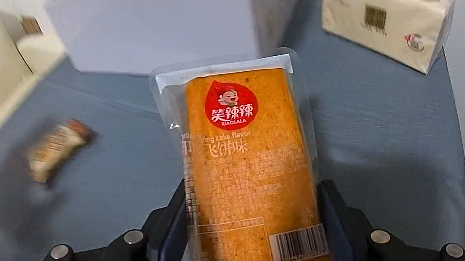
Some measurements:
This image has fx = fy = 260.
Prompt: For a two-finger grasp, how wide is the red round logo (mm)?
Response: 22 millimetres.

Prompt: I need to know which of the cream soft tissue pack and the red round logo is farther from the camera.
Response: The cream soft tissue pack.

